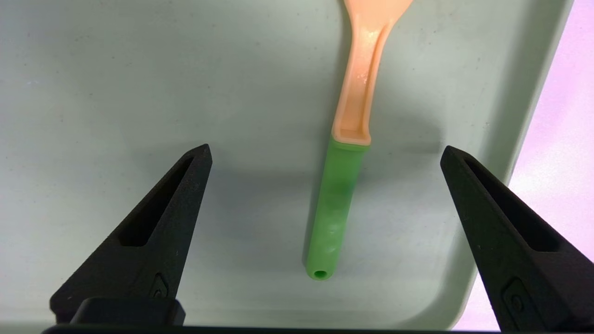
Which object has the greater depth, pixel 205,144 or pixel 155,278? Pixel 205,144
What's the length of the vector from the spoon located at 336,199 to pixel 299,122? 3.6cm
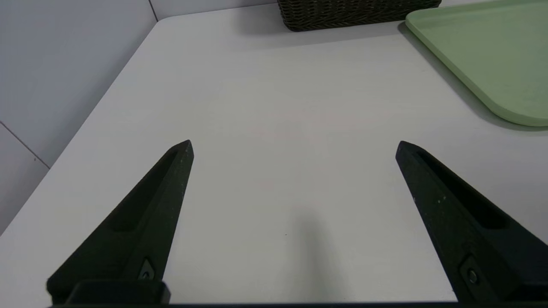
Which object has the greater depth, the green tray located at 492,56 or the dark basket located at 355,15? The dark basket
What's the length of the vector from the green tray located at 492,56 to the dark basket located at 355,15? 18.9cm
